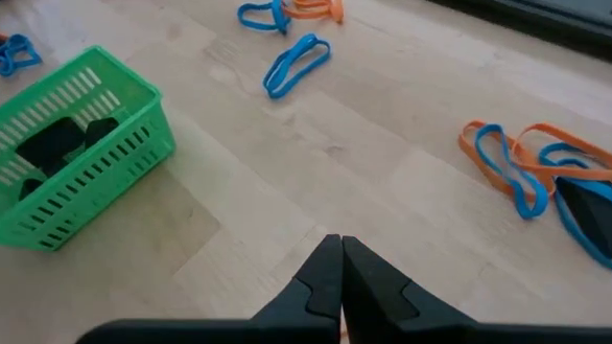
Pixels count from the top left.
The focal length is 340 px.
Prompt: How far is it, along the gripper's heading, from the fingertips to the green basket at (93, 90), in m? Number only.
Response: 0.213

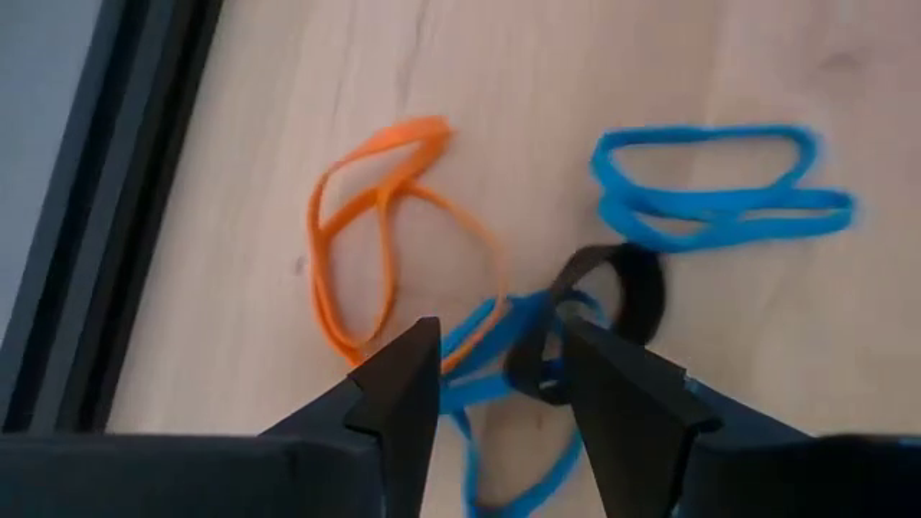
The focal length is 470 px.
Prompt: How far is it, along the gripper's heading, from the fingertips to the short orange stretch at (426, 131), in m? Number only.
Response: 0.042

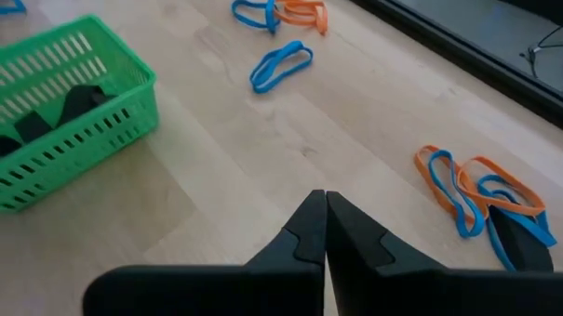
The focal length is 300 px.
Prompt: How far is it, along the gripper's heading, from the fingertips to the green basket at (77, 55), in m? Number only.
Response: 0.185

